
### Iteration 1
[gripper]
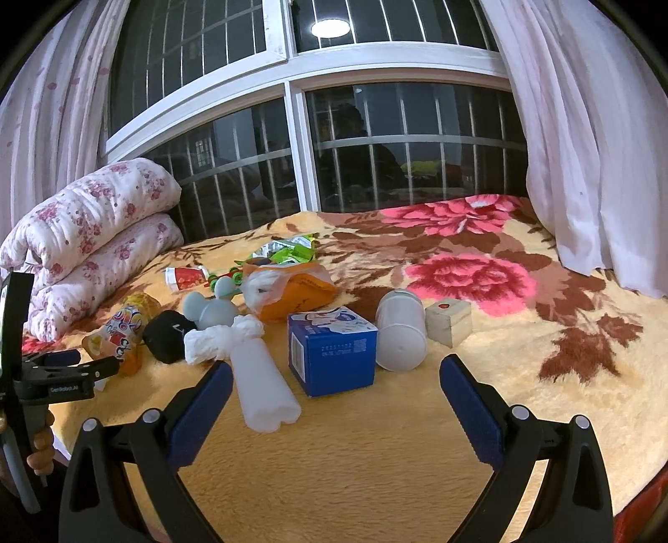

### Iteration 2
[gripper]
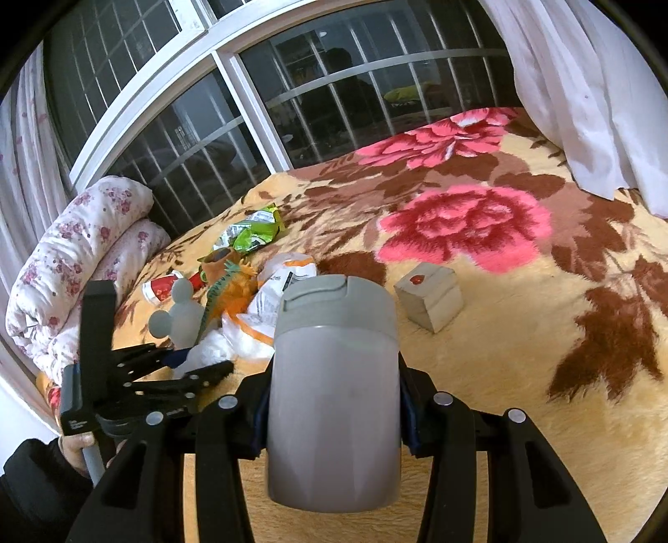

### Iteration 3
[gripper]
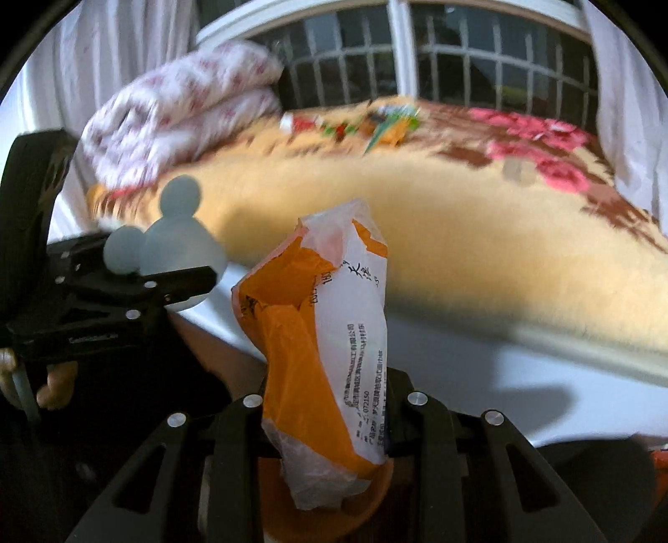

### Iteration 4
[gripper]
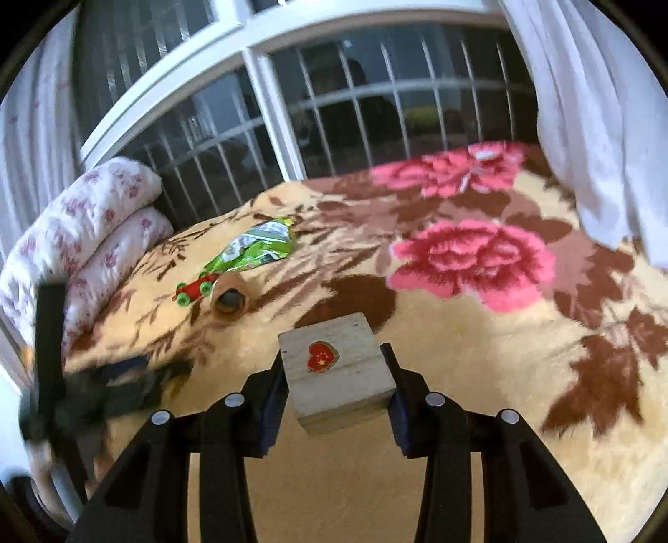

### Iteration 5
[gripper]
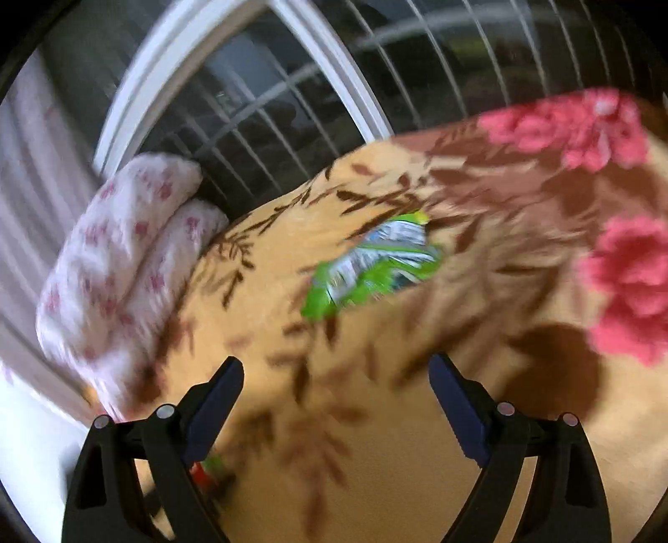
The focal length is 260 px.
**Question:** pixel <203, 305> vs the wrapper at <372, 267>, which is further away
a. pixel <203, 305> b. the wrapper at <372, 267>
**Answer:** a.

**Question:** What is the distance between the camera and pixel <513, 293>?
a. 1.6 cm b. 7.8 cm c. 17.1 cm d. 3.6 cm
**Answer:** c.

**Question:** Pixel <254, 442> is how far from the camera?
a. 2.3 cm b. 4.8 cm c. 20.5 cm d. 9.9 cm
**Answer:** c.

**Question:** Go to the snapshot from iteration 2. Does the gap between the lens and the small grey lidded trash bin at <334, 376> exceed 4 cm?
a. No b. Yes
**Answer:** b.

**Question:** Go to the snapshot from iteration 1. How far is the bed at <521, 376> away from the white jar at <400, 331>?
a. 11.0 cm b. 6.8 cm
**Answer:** a.

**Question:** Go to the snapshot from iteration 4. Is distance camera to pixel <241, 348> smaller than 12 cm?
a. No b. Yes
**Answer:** a.

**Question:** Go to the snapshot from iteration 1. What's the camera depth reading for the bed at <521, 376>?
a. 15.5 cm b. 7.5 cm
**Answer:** a.

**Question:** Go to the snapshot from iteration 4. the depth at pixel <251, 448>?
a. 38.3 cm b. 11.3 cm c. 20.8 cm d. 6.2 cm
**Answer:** d.

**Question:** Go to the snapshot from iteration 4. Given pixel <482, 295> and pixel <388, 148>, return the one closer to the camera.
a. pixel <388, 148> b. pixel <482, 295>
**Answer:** b.

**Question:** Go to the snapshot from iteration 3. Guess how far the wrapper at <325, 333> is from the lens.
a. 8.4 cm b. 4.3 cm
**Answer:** a.

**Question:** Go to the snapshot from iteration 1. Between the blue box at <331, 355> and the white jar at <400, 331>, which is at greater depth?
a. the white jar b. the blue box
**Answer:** a.

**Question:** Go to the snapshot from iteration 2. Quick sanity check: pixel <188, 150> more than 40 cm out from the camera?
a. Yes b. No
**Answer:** a.

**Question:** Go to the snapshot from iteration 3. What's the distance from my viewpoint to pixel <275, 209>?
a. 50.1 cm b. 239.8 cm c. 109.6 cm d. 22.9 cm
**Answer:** d.

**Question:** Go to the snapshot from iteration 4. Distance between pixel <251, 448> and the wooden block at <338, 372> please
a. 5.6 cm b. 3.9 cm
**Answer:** b.

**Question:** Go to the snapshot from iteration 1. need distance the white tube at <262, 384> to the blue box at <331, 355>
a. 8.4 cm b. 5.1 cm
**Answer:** b.

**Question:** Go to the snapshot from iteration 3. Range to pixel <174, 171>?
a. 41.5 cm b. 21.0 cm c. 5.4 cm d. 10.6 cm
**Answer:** a.

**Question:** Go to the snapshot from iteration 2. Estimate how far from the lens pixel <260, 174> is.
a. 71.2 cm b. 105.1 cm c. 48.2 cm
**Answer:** a.

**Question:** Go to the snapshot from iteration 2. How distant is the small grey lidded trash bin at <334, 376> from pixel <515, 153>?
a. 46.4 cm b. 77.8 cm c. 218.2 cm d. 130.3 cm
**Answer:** a.

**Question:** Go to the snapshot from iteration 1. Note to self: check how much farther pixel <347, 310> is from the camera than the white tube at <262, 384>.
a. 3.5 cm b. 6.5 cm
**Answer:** b.

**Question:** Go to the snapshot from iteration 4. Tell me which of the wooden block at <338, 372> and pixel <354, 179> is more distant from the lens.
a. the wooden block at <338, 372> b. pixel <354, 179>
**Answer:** b.

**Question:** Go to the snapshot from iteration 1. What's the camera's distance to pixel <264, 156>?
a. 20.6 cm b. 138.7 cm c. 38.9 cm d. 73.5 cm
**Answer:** d.

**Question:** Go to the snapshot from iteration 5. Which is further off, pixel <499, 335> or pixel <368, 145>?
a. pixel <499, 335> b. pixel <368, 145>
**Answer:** b.

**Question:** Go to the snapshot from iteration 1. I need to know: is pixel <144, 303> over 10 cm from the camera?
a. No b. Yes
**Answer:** b.

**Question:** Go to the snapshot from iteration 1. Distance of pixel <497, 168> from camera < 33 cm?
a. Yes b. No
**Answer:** b.

